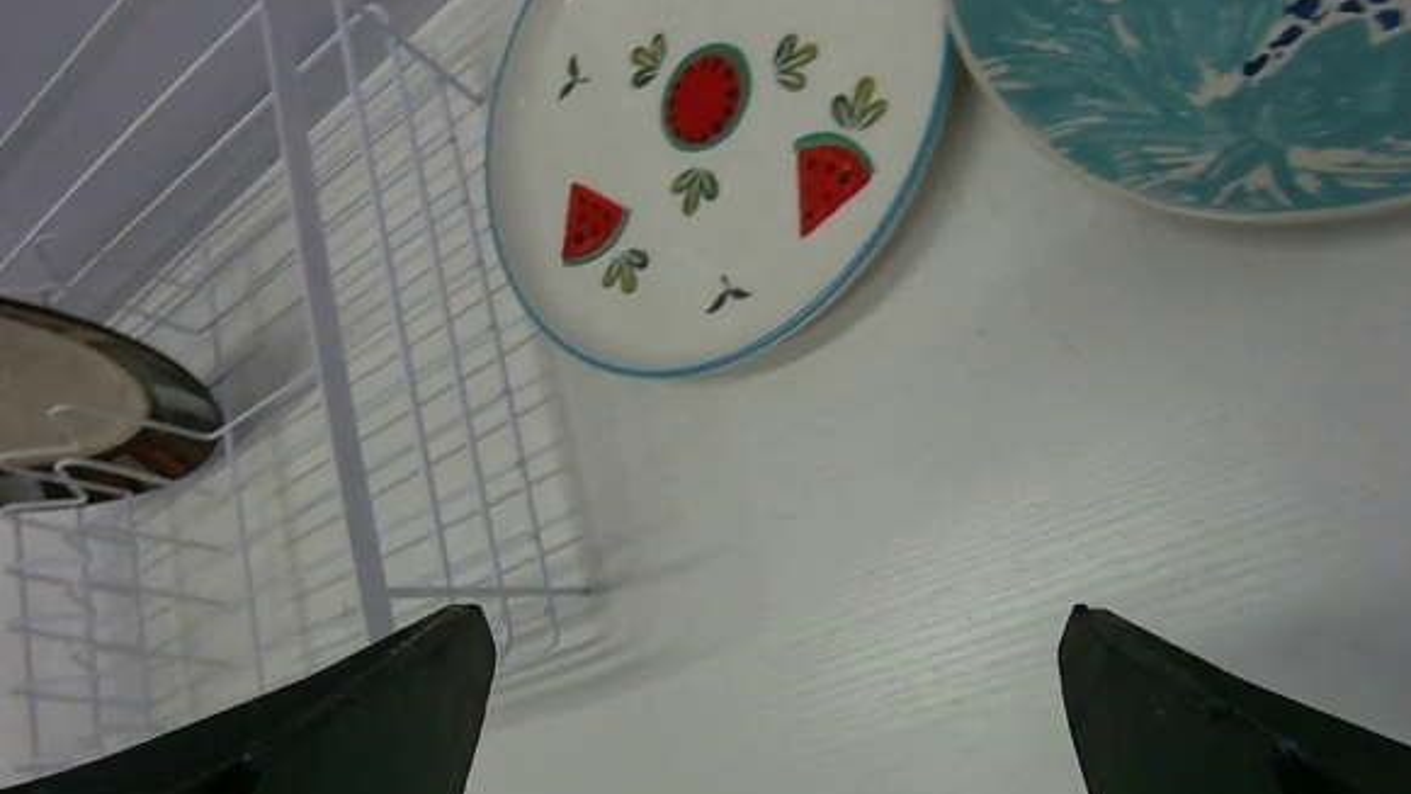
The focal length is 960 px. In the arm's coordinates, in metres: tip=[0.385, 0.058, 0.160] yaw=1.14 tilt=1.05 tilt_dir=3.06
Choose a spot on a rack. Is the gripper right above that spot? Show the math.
Rack: pixel (445, 416)
Spot straight below the gripper: (1052, 609)
Error right in the image ≈ -0.268 m
Error up in the image ≈ 0.084 m
Image right, in the arm's axes = (cos(yaw), sin(yaw)) = (cos(1.14), sin(1.14)) = (0.418, 0.909)
Image up, in the arm's axes = (-sin(yaw), cos(yaw)) = (-0.909, 0.418)
Move = error right · image right + error up · image up = -0.268 · (0.418, 0.909) + 0.084 · (-0.909, 0.418) = (-0.188, -0.209) m
New position = tip + move = (0.385, 0.058) + (-0.188, -0.209) = (0.197, -0.151) m
Distance to move = √((-0.188)² + (-0.209)²) = 0.281 m
Lined up (within 0.02 m)? 0.281 ≥ 0.02, so no
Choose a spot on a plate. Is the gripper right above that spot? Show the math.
Plate: pixel (720, 98)
Spot straight below the gripper: (1052, 609)
Error right in the image ≈ -0.113 m
Error up in the image ≈ 0.186 m
Image right, in the arm's axes = (cos(yaw), sin(yaw)) = (cos(1.14), sin(1.14)) = (0.418, 0.909)
Image up, in the arm's axes = (-sin(yaw), cos(yaw)) = (-0.909, 0.418)
Move = error right · image right + error up · image up = -0.113 · (0.418, 0.909) + 0.186 · (-0.909, 0.418) = (-0.216, -0.025) m
New position = tip + move = (0.385, 0.058) + (-0.216, -0.025) = (0.169, 0.033) m
Distance to move = √((-0.216)² + (-0.025)²) = 0.217 m
Lined up (within 0.02 m)? 0.217 ≥ 0.02, so no
